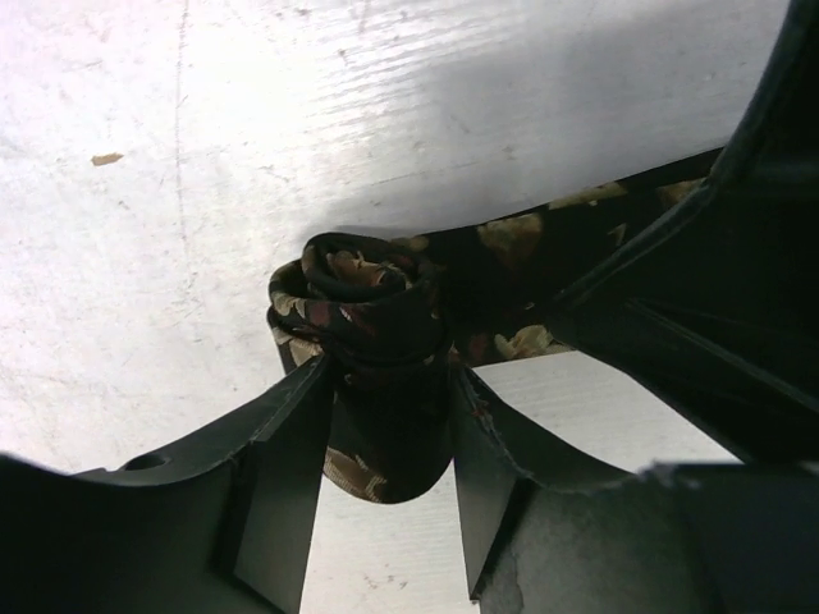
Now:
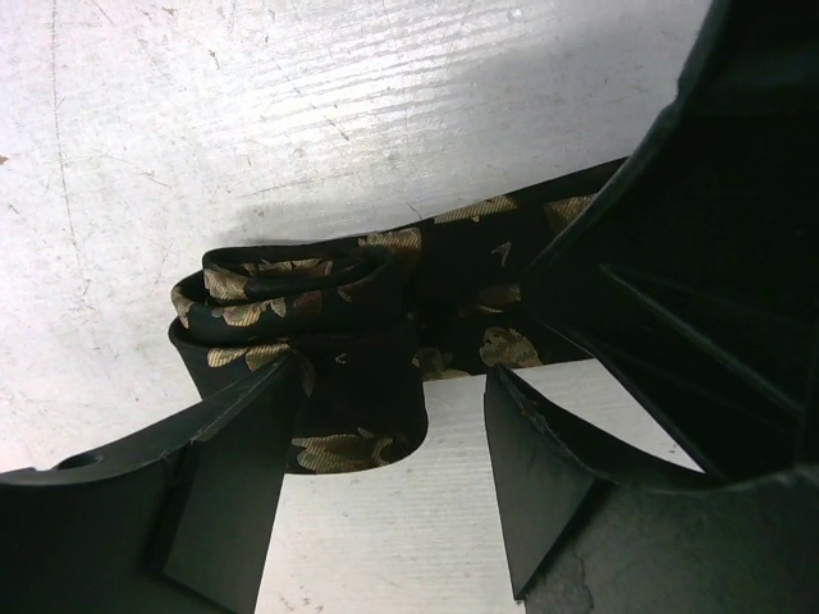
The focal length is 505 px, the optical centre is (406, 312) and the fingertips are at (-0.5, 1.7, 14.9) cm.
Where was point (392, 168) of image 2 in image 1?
[509, 158]
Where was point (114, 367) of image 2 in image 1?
[214, 358]
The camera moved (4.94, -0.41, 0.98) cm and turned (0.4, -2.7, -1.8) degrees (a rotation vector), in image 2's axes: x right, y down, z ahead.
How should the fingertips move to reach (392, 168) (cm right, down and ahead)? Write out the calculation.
Same point in image 1: (509, 158)
Lens distortion: small
Without the rotation = (509, 158) rotated by (-0.4, 2.7, 1.8) degrees = (539, 164)
Shift in x = 539 - 392 = 147 px
Pixels from centre = 539 - 406 = 133 px
Depth = (focal length * move right - pixels from centre * move ahead) / shift = (505 * 4.94 - 133 * 0.98) / 147 = (2494.7 - 130.34) / 147 = 2364.36 / 147 = 16.1 cm
Right of the camera = (x - centre x) * depth / focal length = (392 - 406) * 16.1 / 505 = -0.4 cm
Down from the camera = (y - centre y) * depth / focal length = (168 - 312) * 16.1 / 505 = -4.6 cm
Offset = (right, down, depth) - fingertips = (-0.4, -4.6, 16.1) - (-0.5, 1.7, 14.9) = (0.1, -6.3, 1.2) cm
Between the fingers? no
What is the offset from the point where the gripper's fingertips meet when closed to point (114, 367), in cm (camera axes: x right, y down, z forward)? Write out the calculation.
Same point in image 1: (214, 358)
Lens distortion: small
Without the rotation = (214, 358) rotated by (-0.4, 2.7, 1.8) degrees = (239, 355)
Shift in x = 239 - 114 = 125 px
Pixels from centre = 239 - 406 = -167 px
Depth = (focal length * move right - pixels from centre * move ahead) / shift = (505 * 4.94 - (-167) * 0.98) / 125 = (2494.7 - (-163.66)) / 125 = 2658.36 / 125 = 21.3 cm
Right of the camera = (x - centre x) * depth / focal length = (114 - 406) * 21.3 / 505 = -12.3 cm
Down from the camera = (y - centre y) * depth / focal length = (367 - 312) * 21.3 / 505 = 2.3 cm
Offset = (right, down, depth) - fingertips = (-12.3, 2.3, 21.3) - (-0.5, 1.7, 14.9) = (-11.8, 0.6, 6.4) cm
Between the fingers? no
